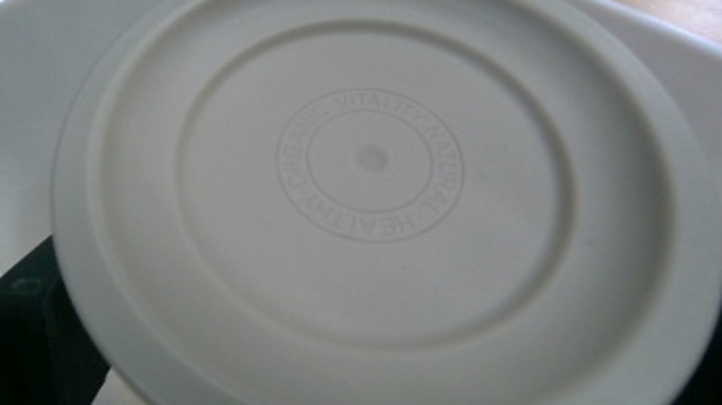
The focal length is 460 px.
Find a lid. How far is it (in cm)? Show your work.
Pixel: (387, 224)
Edge pixels: (53, 194), (712, 194)
Apparent size = 712 - 53 = 659 px
Real size: about 9.8 cm
Depth = focal length * real size / apparent size = 460 * 9.8 / 659 = 6.8 cm
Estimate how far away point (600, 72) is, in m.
0.080
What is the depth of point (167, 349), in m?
0.057
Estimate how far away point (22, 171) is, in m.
0.132
